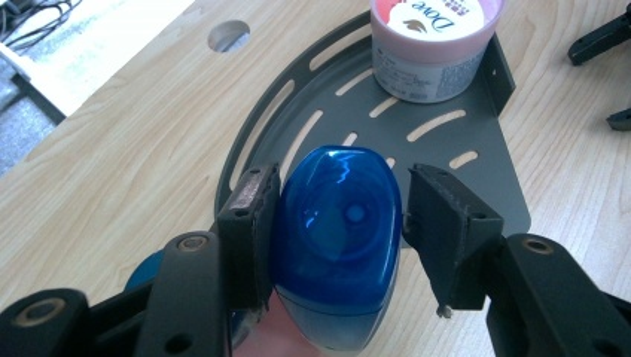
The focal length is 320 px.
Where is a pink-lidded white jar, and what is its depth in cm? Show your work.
Pixel: (432, 45)
Edge pixels: (372, 52), (484, 52)
Size in pixels = 484 − 372 = 112 px
Actual size ≈ 8.4 cm
Depth = focal length × actual size / size in pixels = 320 × 8.4 / 112 = 24.0 cm
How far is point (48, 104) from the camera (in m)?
1.248
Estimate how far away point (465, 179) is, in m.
0.250
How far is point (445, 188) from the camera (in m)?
0.088
